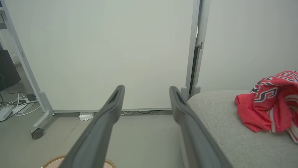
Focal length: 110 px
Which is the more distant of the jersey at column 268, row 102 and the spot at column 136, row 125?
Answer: the spot at column 136, row 125
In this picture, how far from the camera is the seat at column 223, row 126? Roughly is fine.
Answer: 0.28 m
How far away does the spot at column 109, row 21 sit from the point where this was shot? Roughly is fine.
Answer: 0.56 m
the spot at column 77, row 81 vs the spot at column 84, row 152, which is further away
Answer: the spot at column 77, row 81
